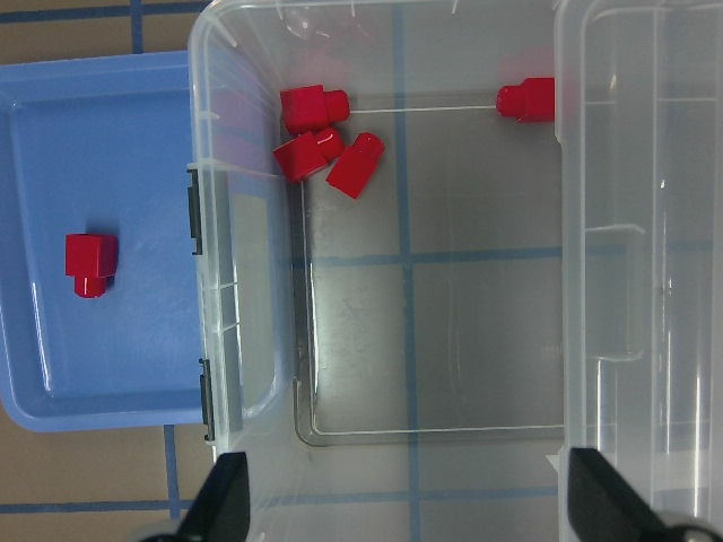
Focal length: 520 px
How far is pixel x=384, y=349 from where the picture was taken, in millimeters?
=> approximately 479 mm
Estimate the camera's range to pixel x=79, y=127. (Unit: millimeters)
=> approximately 464 mm
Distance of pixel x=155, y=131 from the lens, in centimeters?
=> approximately 46.5 cm
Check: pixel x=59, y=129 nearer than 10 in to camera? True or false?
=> false
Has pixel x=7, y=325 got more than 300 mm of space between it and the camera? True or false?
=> true
